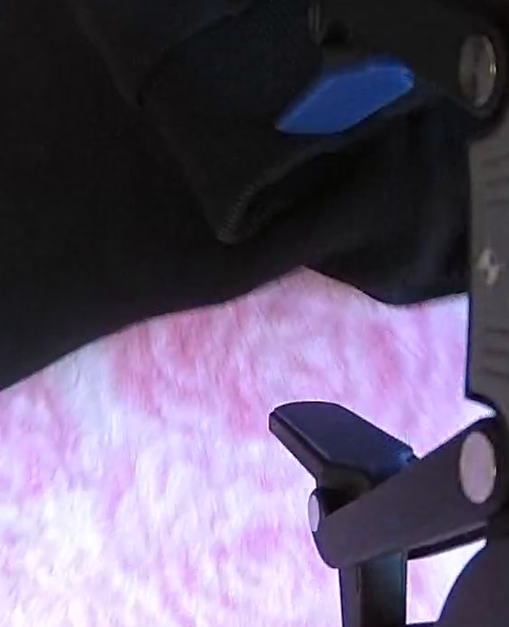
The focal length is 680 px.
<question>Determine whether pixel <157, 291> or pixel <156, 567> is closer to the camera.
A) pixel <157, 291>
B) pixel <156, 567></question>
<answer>A) pixel <157, 291></answer>
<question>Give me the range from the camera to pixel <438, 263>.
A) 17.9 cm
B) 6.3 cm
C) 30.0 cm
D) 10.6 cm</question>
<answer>A) 17.9 cm</answer>
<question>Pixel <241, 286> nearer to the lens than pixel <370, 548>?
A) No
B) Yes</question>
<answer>A) No</answer>
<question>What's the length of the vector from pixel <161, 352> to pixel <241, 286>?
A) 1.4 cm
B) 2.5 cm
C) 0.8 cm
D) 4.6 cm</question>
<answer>D) 4.6 cm</answer>
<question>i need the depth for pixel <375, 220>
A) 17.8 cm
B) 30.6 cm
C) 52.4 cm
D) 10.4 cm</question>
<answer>A) 17.8 cm</answer>
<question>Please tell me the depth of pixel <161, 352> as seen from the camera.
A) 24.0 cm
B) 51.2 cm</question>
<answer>A) 24.0 cm</answer>
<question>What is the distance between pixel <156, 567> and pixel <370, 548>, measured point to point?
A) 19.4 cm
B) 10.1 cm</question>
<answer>A) 19.4 cm</answer>
